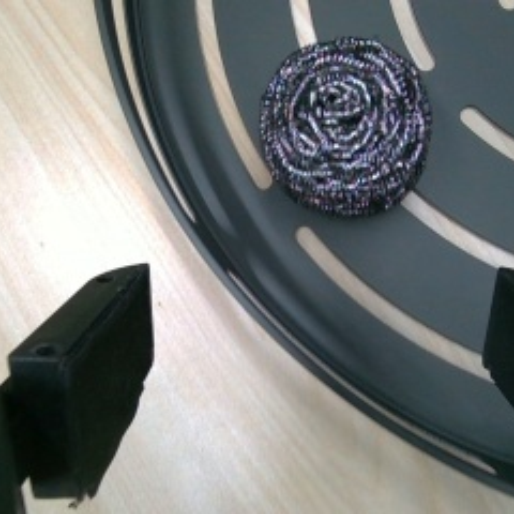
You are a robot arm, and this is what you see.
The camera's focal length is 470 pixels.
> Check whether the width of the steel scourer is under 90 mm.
yes
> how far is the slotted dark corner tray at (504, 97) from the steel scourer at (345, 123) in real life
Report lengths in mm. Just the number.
79
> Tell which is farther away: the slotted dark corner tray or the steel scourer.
slotted dark corner tray
